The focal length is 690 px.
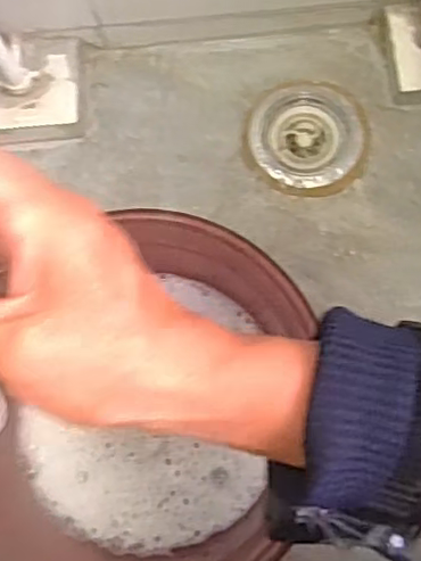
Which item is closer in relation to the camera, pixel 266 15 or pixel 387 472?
pixel 387 472

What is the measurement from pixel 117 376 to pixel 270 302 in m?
0.344

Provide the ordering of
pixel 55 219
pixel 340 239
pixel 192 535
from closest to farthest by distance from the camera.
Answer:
pixel 55 219, pixel 192 535, pixel 340 239

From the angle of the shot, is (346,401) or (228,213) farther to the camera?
(228,213)

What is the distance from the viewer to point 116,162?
72.3 cm

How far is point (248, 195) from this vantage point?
0.699 metres

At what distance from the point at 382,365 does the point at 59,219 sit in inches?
5.24

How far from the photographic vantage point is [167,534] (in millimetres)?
627

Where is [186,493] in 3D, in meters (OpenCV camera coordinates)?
(-0.021, 0.190, 0.635)

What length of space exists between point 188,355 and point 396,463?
0.288ft

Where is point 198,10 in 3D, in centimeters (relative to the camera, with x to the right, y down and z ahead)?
(-1.3, -28.9, 71.9)

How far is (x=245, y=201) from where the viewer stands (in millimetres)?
697

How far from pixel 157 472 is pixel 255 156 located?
329 mm

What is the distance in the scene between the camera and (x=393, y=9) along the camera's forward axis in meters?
0.720

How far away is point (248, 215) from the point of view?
0.695m

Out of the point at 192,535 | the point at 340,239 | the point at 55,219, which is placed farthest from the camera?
the point at 340,239

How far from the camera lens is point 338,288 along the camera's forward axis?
0.672 m

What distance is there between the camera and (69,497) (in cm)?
63.7

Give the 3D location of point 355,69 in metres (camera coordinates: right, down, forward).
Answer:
(0.159, -0.231, 0.733)

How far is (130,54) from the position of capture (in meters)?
0.755

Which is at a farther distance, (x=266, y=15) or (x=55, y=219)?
(x=266, y=15)

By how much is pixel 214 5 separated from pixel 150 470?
47.5 centimetres

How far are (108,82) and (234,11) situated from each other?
15.8 cm
